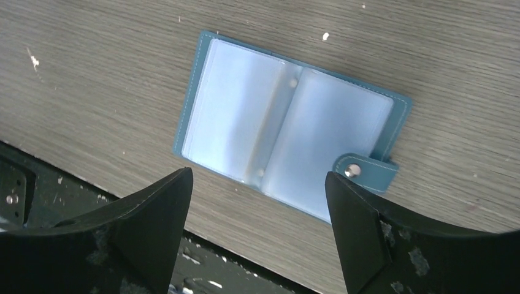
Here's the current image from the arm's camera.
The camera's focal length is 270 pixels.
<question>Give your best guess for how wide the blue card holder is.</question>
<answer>100 mm.</answer>
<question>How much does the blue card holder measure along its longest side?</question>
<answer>164 mm.</answer>
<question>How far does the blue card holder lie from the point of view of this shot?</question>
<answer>193 mm.</answer>
